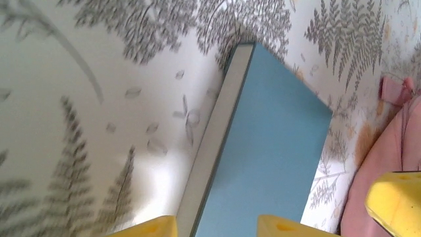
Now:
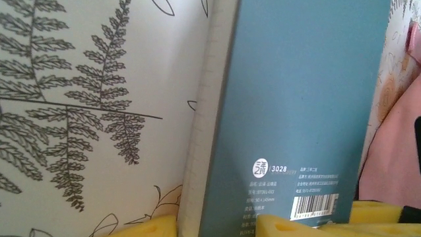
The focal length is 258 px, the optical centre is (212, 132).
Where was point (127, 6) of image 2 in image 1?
[134, 158]
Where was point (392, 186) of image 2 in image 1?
[368, 227]
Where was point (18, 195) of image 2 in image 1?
out of view
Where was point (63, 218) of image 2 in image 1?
out of view
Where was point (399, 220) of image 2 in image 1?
out of view
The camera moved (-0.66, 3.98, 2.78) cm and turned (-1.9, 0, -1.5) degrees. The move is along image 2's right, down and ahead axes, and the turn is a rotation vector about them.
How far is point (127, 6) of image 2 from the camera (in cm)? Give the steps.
Same point in image 1: (134, 158)
Lens distortion: small
With the camera's turn undone = (134, 158) rotated by (1.9, 0, 1.5) degrees = (134, 147)
Parallax in y = 147 - 6 = 141 px
Pixels from centre = 147 - 132 = 15 px
Depth = (focal length * move down - pixels from centre * move ahead) / parallax = (258 * 3.98 - 15 * 2.78) / 141 = (1026.84 - 41.7) / 141 = 985.14 / 141 = 7.0 cm
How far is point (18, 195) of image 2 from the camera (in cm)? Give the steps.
Same point in image 1: out of view, so can't triangulate
Depth by eye ~ 6.1 cm
